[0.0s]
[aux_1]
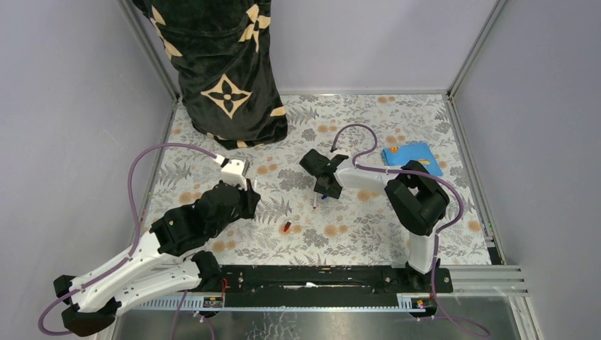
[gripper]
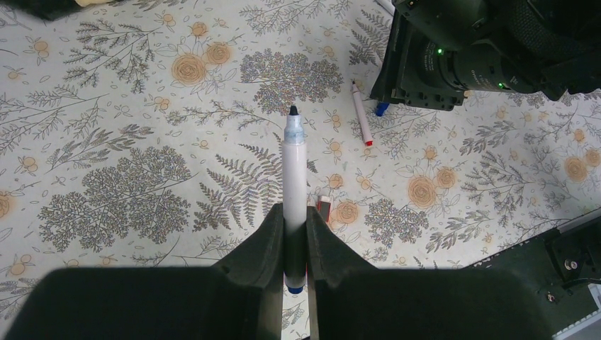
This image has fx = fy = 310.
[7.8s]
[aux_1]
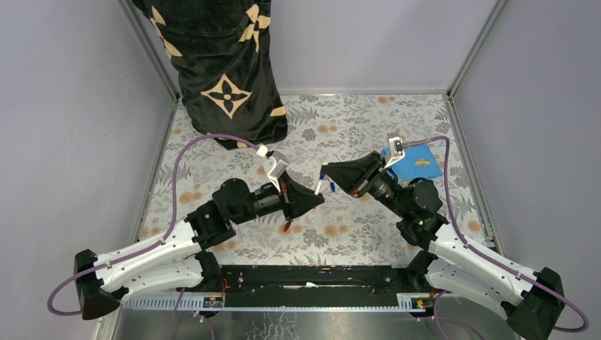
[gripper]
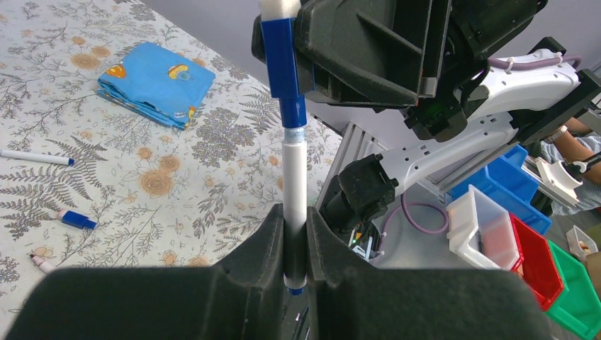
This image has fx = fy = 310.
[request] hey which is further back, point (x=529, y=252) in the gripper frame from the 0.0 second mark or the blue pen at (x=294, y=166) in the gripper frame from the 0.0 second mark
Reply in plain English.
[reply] Point (x=529, y=252) in the gripper frame from the 0.0 second mark sits farther back.
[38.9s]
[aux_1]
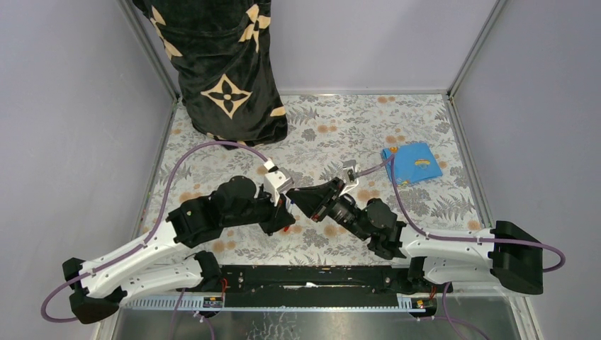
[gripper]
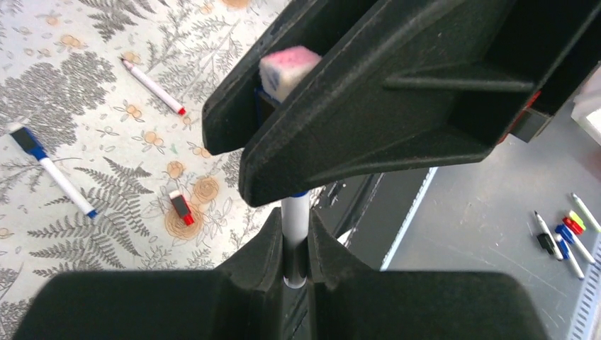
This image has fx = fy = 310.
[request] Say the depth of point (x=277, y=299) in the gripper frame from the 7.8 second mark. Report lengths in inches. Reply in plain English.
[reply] It's 3.8 in away.
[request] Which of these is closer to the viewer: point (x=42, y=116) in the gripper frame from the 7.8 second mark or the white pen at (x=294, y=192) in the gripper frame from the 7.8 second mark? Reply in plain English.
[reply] That would be the white pen at (x=294, y=192) in the gripper frame from the 7.8 second mark.
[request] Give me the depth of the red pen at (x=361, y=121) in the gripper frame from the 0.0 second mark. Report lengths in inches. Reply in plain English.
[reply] It's roughly 15.2 in from the lens.
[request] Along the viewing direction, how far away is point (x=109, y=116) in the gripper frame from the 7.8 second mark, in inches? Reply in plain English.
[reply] I'd estimate 18.5 in.
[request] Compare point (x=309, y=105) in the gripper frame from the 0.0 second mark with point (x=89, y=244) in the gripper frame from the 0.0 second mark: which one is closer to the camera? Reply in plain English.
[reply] Point (x=89, y=244) in the gripper frame from the 0.0 second mark is closer to the camera.
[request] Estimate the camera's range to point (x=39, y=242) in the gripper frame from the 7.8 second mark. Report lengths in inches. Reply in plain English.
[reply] Point (x=39, y=242) in the gripper frame from the 7.8 second mark sits about 13.3 in away.
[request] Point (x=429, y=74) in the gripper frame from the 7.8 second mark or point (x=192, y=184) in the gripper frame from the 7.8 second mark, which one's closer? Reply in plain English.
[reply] The closer one is point (x=429, y=74) in the gripper frame from the 7.8 second mark.
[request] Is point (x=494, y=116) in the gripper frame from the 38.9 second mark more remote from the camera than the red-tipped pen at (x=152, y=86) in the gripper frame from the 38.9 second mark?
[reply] Nope.
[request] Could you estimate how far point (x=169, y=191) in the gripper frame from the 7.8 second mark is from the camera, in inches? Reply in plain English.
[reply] I'd say 17.6 in.
